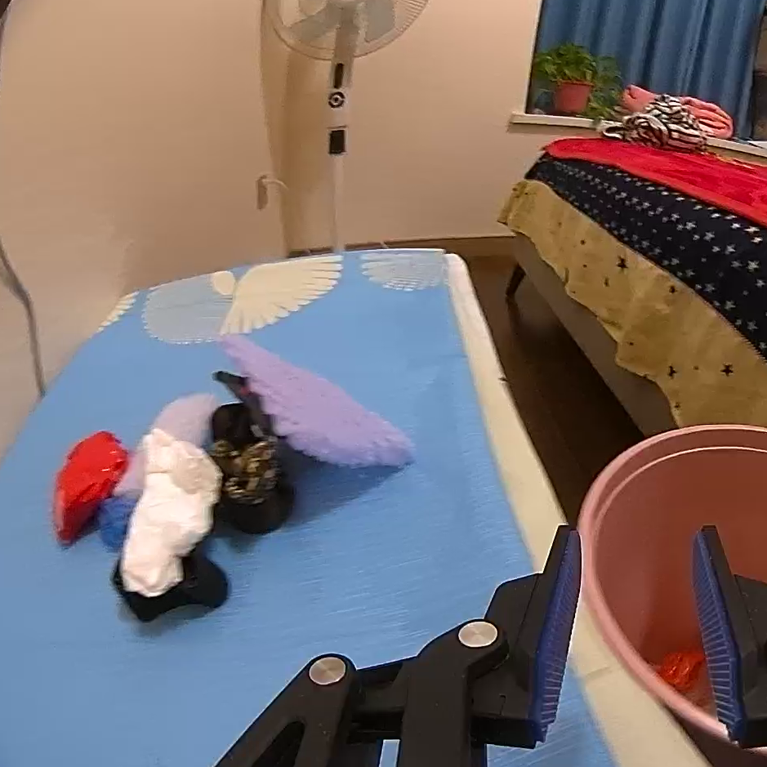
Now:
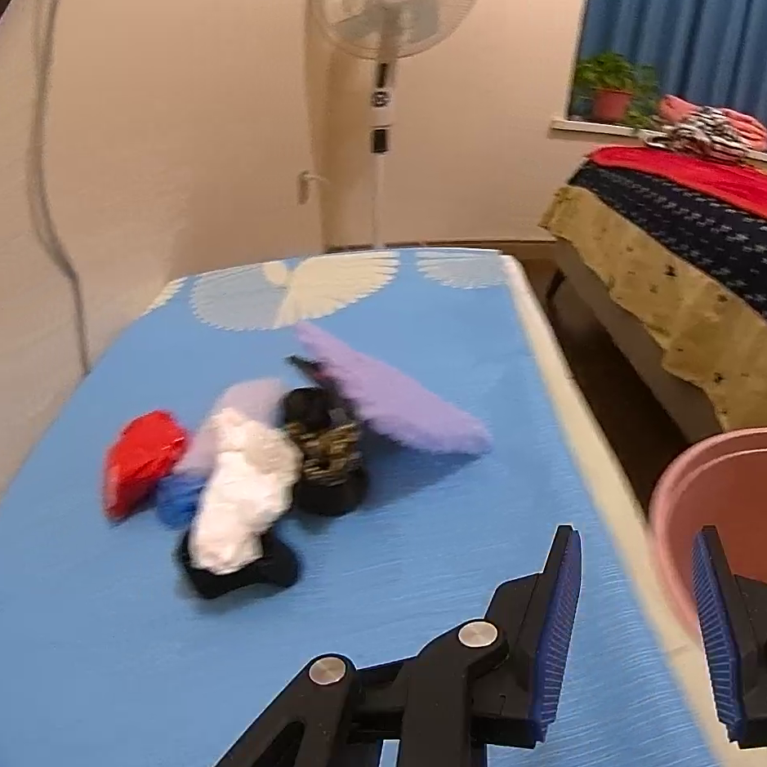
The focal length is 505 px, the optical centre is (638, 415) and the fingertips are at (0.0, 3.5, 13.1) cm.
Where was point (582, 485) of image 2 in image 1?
[504, 496]
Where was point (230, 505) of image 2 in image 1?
[156, 527]
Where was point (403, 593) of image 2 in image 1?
[326, 611]
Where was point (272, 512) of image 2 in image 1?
[196, 533]
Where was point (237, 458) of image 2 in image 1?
[163, 480]
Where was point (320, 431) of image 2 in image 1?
[242, 448]
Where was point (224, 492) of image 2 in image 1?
[150, 514]
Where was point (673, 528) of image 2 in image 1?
[603, 533]
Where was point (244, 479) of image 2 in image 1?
[170, 501]
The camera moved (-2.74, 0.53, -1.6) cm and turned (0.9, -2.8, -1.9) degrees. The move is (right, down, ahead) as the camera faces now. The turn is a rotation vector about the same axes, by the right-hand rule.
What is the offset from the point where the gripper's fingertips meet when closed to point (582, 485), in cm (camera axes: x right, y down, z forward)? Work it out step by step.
In image 1: (504, 496)
Lens distortion: too large to triangulate
Estimated depth ≈ 26.3 cm
Right of the camera = (x - centre x) * depth / focal length = (582 - 638) * 26.3 / 505 = -2.9 cm
Down from the camera = (y - centre y) * depth / focal length = (485 - 415) * 26.3 / 505 = 3.6 cm
Offset = (right, down, depth) - fingertips = (-2.9, 3.6, 26.3) - (0.0, 3.5, 13.1) = (-2.9, 0.1, 13.2) cm
Between the fingers? no
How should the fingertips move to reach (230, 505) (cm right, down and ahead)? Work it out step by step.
In image 1: (156, 527)
Lens distortion: too large to triangulate
Estimated depth ≈ 16.7 cm
Right of the camera ≈ -18.1 cm
Down from the camera ≈ 4.0 cm
Offset = (right, down, depth) - fingertips = (-18.1, 4.0, 16.7) - (0.0, 3.5, 13.1) = (-18.1, 0.5, 3.6) cm
Between the fingers? no
